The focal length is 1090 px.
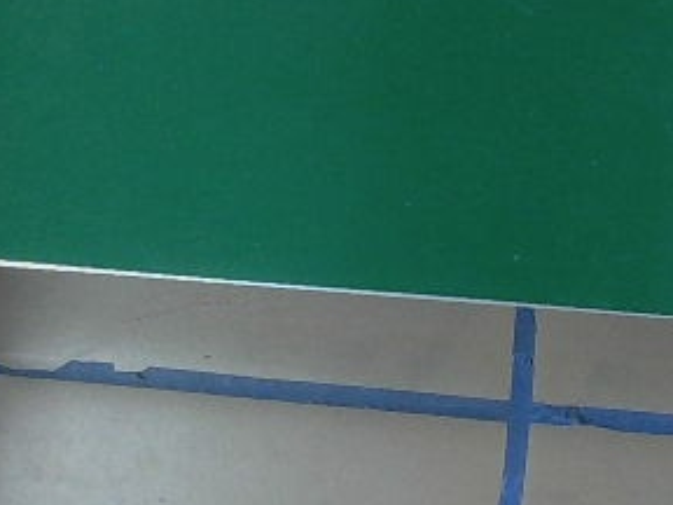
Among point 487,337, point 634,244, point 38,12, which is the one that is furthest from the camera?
point 487,337

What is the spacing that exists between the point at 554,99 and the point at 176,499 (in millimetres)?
250

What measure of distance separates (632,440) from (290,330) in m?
0.17

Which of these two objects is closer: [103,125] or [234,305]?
[103,125]

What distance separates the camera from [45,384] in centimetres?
51.6

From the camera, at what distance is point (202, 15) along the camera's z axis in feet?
1.46

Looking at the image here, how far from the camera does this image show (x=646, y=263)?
0.42 m

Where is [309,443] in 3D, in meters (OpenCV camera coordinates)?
(-0.013, 0.089, 0.503)

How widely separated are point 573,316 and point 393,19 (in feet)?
0.52

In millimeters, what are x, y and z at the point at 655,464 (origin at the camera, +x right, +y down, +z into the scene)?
(146, 97, 488)

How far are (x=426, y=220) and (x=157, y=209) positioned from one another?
10.8cm

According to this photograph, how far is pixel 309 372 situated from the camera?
50.5cm

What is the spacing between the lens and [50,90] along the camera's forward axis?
1.475 ft

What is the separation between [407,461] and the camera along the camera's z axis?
49.8 cm

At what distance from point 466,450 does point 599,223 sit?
0.13 meters

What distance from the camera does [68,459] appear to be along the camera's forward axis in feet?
1.68

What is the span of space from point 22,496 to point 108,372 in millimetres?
71

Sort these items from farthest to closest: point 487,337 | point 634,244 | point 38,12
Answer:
1. point 487,337
2. point 38,12
3. point 634,244

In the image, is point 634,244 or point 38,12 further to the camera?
point 38,12

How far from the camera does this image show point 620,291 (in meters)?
0.42

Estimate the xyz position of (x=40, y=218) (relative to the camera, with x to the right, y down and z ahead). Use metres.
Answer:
(-0.119, -0.013, 0.446)

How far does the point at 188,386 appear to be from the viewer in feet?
1.67

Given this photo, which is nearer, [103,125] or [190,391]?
[103,125]
